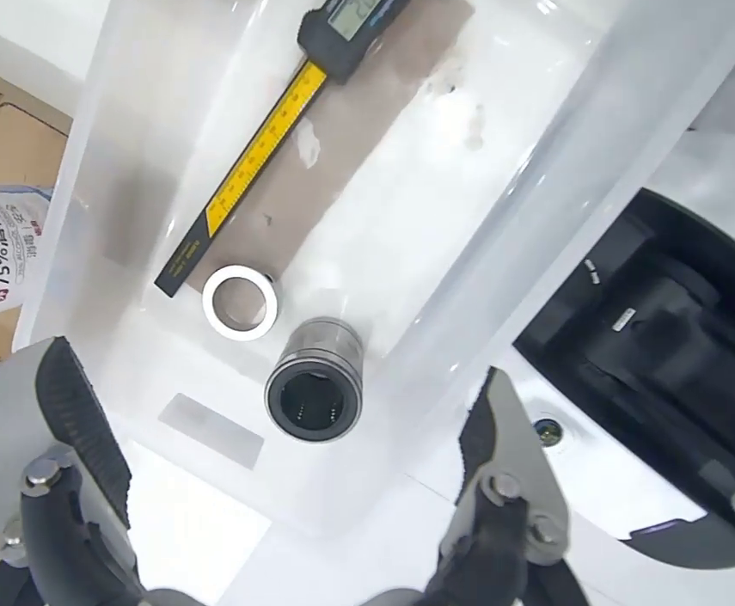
- depth of the point at <618, 388>: 75.4 cm.
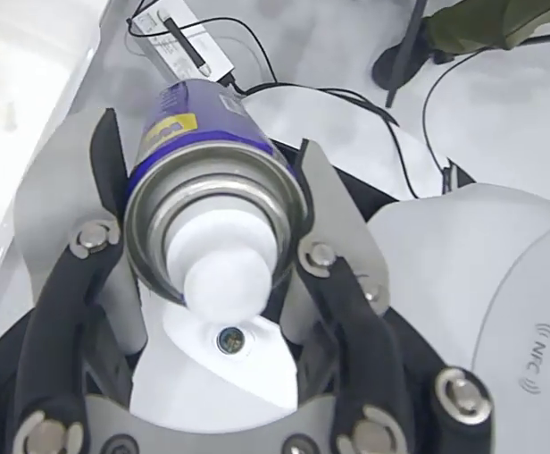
- depth of the blue spray can at <207, 167>: 10.2 cm.
